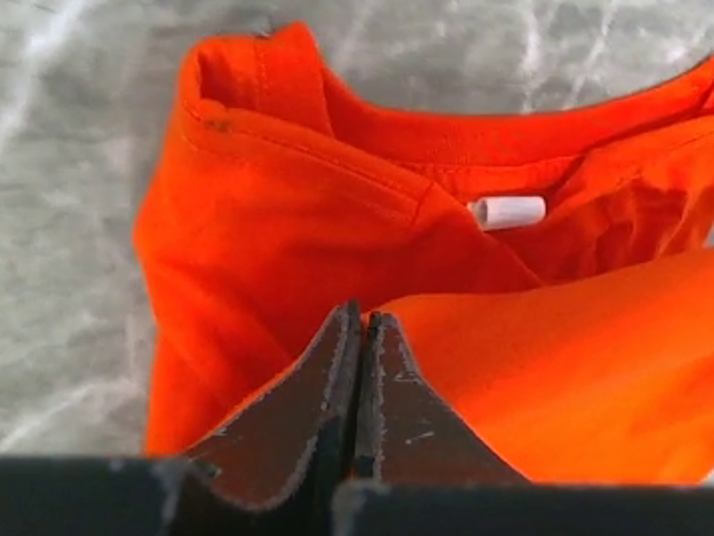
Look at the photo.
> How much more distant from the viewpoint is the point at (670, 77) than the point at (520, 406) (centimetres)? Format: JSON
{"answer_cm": 6.3}
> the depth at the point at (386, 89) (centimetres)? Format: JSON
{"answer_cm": 23.3}
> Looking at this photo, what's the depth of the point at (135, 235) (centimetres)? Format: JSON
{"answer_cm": 21.7}
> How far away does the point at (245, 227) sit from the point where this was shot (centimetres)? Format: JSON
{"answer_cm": 21.6}
